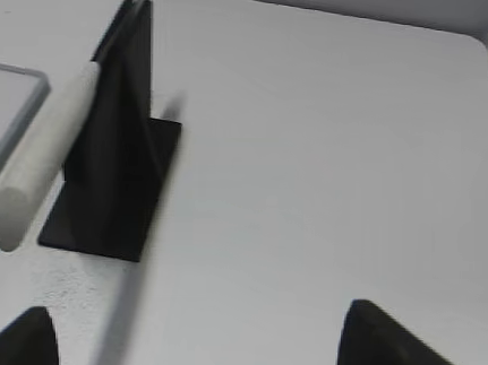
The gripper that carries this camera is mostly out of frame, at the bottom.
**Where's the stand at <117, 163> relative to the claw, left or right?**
left

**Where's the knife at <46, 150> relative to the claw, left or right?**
left

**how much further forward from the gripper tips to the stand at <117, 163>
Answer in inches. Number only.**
11.5

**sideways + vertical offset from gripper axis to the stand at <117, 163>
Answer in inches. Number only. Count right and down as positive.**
-2.2, 1.9

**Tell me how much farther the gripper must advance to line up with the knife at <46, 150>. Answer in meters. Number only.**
0.168

